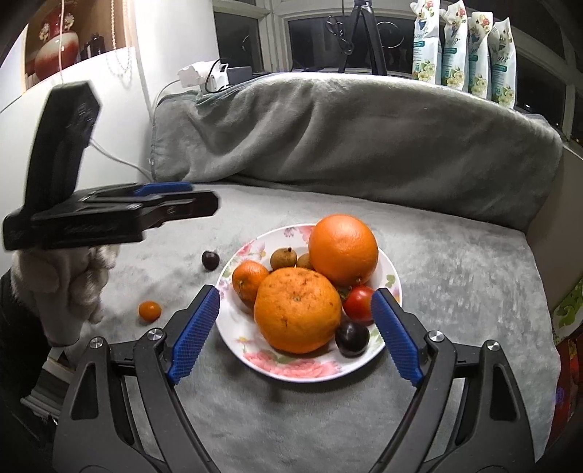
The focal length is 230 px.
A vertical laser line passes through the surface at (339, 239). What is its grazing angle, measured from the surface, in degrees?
70 deg
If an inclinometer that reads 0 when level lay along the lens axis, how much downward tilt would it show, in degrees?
41 deg
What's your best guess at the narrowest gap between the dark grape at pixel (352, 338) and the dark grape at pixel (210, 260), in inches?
6.7 inches
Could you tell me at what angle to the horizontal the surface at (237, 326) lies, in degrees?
34 deg
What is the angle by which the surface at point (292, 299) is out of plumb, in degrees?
82 deg
